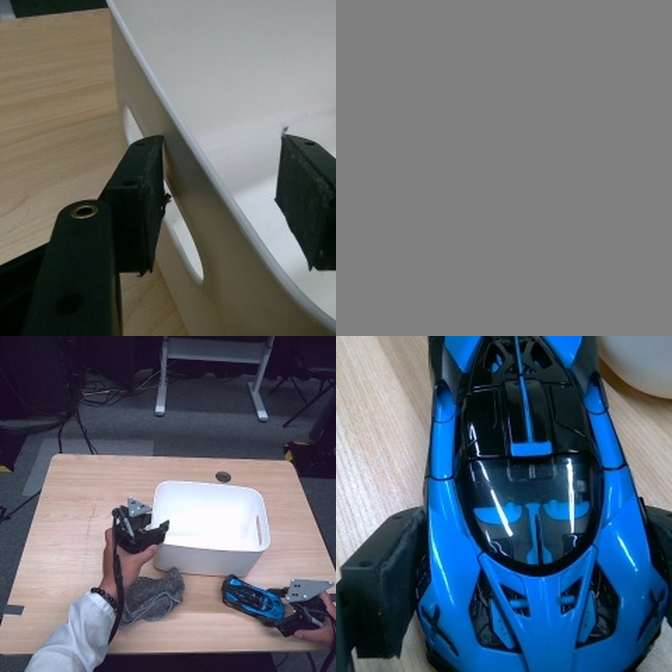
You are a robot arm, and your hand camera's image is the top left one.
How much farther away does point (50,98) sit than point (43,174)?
5.1 cm
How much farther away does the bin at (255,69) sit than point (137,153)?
14.8 cm
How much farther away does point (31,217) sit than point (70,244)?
16.2 cm
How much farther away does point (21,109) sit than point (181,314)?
10.1 cm
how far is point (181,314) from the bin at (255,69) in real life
19.2 cm
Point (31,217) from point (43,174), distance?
3.8 cm
